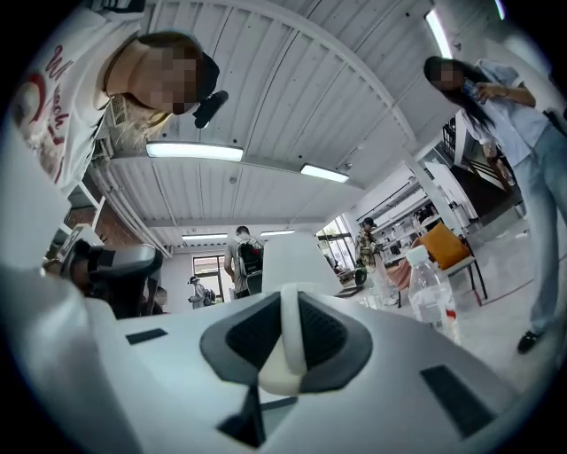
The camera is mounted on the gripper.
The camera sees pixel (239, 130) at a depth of 1.62m.
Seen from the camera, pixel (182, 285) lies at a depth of 3.71m.
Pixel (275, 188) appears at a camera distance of 2.97m.
